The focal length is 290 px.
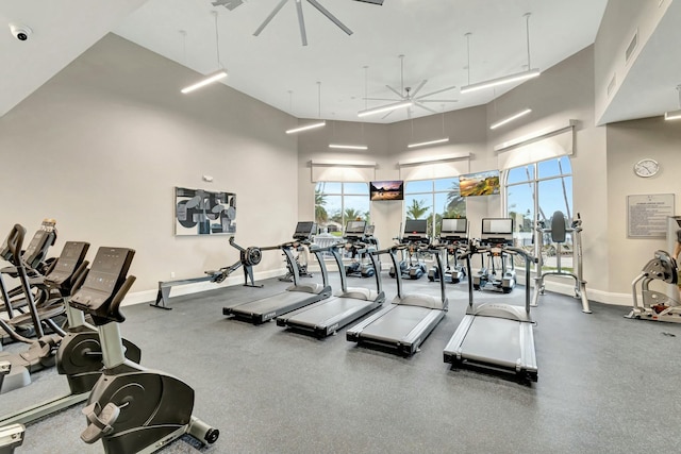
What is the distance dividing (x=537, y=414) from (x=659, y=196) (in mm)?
5451

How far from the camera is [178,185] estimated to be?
656 centimetres

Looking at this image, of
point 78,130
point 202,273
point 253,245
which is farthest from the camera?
point 253,245

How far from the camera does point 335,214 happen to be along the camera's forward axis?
34.5ft

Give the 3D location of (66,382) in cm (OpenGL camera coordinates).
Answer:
(-268, -152, -287)

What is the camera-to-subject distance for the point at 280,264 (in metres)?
9.34

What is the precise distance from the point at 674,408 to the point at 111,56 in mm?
9008

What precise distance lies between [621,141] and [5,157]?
10384 mm

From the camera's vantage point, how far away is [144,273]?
5.91 meters

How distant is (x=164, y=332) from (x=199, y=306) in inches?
55.0

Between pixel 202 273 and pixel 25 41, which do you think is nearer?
pixel 25 41

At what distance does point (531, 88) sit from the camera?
746cm

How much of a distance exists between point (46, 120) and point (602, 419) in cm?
794

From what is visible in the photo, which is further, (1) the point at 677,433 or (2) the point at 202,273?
(2) the point at 202,273

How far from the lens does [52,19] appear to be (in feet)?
8.55

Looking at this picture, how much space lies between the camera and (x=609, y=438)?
2.05 metres

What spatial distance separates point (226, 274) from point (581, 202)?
7770mm

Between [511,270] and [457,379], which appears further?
[511,270]

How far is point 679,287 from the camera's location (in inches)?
185

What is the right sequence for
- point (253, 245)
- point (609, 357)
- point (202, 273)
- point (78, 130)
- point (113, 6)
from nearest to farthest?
1. point (113, 6)
2. point (609, 357)
3. point (78, 130)
4. point (202, 273)
5. point (253, 245)

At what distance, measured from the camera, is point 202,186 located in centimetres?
705

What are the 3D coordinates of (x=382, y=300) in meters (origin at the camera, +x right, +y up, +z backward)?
(0.76, -1.33, -5.33)

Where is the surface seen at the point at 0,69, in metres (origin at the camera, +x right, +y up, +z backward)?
(-3.66, 1.69, -3.16)
